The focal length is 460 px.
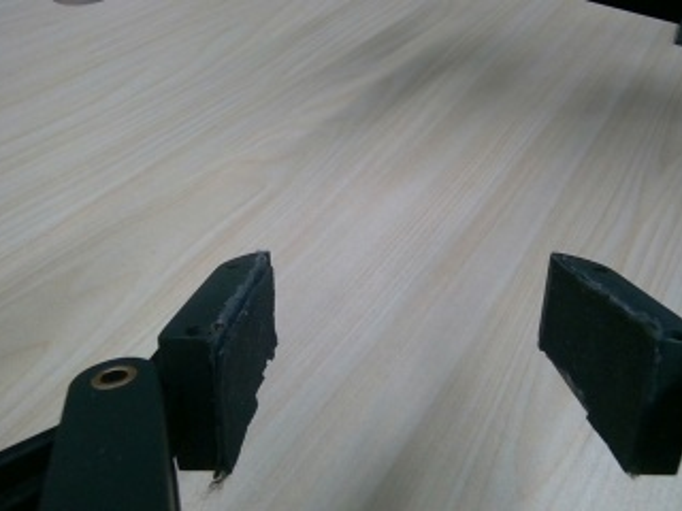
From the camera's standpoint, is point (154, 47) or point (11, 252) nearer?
point (11, 252)

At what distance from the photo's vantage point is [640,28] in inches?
13.58

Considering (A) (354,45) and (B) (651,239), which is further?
(A) (354,45)

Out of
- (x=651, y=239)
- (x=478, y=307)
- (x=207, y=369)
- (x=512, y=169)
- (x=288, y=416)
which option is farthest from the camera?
(x=512, y=169)

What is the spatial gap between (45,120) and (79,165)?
0.174ft

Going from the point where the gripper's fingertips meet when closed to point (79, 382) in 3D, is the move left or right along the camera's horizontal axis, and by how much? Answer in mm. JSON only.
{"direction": "left", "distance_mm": 54}

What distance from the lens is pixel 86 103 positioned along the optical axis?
0.289 meters

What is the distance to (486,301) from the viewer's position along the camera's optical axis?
0.620ft

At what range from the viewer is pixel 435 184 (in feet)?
0.772

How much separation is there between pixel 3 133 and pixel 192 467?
276 mm

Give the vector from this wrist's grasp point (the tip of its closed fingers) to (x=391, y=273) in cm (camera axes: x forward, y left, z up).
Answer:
(8.7, -0.5, 0.0)

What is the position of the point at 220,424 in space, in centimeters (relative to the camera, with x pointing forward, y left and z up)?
(7.2, 1.8, -2.6)

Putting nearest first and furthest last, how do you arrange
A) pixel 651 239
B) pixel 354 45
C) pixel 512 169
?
pixel 651 239 → pixel 512 169 → pixel 354 45

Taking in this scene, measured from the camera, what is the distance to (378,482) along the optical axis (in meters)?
0.146

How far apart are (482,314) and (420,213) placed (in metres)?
0.060

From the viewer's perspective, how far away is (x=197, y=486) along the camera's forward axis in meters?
0.147

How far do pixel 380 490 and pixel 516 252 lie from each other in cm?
11.8

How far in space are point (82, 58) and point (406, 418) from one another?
321 millimetres

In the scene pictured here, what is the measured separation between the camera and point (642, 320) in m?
0.070

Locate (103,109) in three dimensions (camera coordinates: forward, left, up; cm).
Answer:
(28.4, 14.1, 8.7)

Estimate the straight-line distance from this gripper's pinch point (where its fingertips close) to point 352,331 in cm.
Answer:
7.4

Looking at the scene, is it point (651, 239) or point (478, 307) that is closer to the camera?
point (478, 307)

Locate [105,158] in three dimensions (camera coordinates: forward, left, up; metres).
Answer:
(0.254, 0.125, 0.052)

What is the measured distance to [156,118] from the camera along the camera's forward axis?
0.277 meters

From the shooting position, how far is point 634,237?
20.9cm

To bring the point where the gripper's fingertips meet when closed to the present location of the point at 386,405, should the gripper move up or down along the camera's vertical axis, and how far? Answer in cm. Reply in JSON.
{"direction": "down", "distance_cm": 4.5}

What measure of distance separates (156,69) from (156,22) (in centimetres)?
7.1
